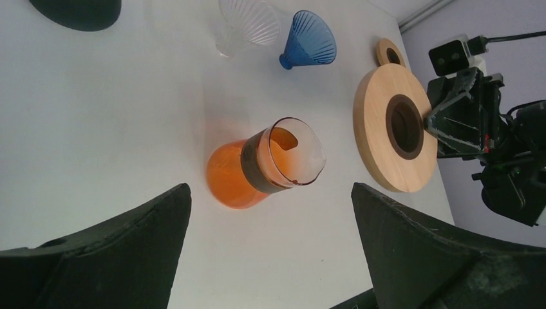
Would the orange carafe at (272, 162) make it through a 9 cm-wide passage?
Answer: Yes.
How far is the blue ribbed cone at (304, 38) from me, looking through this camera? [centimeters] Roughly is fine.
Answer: 46 cm.
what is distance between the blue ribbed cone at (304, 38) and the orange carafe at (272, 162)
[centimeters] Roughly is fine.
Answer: 29 cm.
